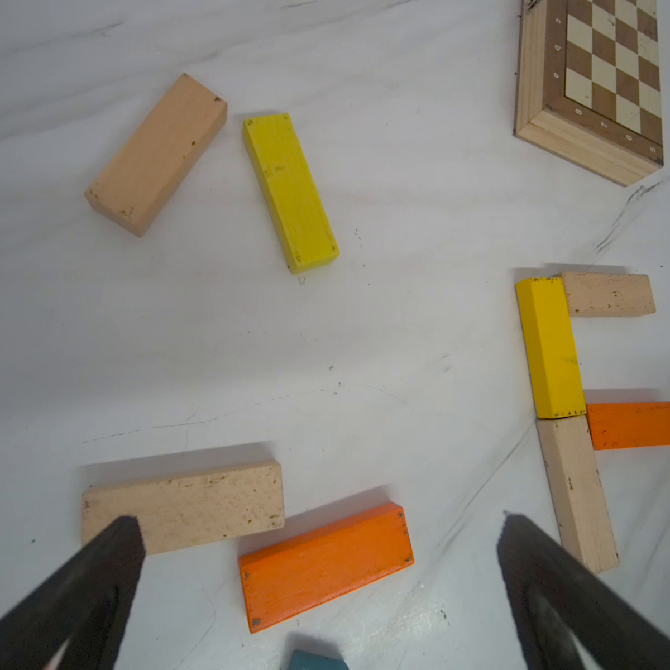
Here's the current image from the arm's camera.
What direction, left or right, puts the gripper in line with the loose beige block at (183, 508)?
=> left
Still short of the orange block at (325, 566) after the jaws advance 35 mm straight ahead?
=> yep
Which horizontal and vertical shift centers the end effector on the orange block at (325, 566)?
=> right: 1 mm, down: 96 mm
Determine the axial distance between the fingertips and the loose beige block at (183, 508).
=> 58 mm
